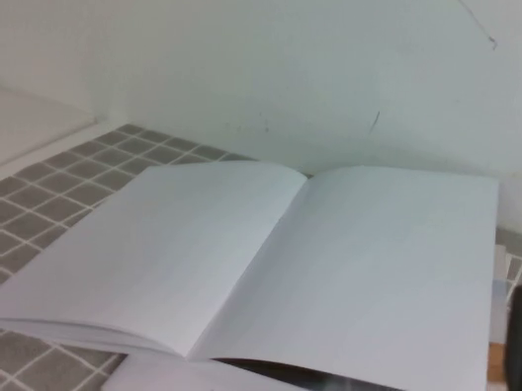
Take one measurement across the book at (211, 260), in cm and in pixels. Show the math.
Real size: about 39.9 cm
Opposite edges: (49, 246), (490, 286)
Size in the image = sqrt((490 - 49)^2 + (286 - 246)^2) = 443 px
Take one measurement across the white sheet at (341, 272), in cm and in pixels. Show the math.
Real size: about 20.4 cm
Opposite edges: (251, 263), (491, 288)
Size in the image = sqrt((491 - 251)^2 + (288 - 263)^2) = 241 px
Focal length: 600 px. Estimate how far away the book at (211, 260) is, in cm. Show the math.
Depth = focal length * real size / size in the image = 600 * 39.9 / 443 = 54.0 cm
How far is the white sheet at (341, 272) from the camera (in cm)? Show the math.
Depth = focal length * real size / size in the image = 600 * 20.4 / 241 = 50.8 cm
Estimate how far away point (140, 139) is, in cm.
85.2
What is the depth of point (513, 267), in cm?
58.9
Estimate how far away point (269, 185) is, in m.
0.65
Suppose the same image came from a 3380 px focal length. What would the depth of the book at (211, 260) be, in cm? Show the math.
Depth = focal length * real size / size in the image = 3380 * 39.9 / 443 = 304.4 cm
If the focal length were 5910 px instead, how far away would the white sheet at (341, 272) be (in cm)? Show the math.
Depth = focal length * real size / size in the image = 5910 * 20.4 / 241 = 500.3 cm
